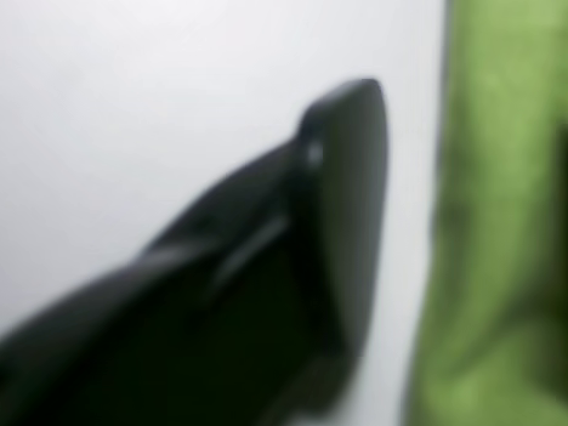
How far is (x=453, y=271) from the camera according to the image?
116 mm

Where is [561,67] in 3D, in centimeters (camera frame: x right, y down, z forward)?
(5.3, -2.9, 12.0)

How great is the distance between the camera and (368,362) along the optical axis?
12.1 centimetres

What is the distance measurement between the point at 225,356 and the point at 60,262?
4.7 centimetres

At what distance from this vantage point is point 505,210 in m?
0.114

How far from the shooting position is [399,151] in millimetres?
125

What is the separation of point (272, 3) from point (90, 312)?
0.246 ft

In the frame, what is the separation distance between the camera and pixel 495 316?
0.113m

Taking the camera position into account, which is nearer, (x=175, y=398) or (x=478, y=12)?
(x=175, y=398)

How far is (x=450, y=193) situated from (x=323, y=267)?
0.132 feet

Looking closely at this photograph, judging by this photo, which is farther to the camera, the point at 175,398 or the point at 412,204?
the point at 412,204

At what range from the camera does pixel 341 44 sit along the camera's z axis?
0.417 feet

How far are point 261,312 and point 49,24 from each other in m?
0.067

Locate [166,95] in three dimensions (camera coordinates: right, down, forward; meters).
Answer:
(-0.019, -0.021, 0.125)

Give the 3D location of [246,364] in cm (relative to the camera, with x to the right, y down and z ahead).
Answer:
(-0.4, 1.9, 9.0)

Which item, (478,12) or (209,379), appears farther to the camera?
(478,12)

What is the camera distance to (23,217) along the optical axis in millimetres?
123

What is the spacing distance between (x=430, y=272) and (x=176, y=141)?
0.164 ft

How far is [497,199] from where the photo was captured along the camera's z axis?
11.5 cm

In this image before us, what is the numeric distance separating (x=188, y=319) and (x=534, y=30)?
0.280ft

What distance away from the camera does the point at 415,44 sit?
0.128 meters
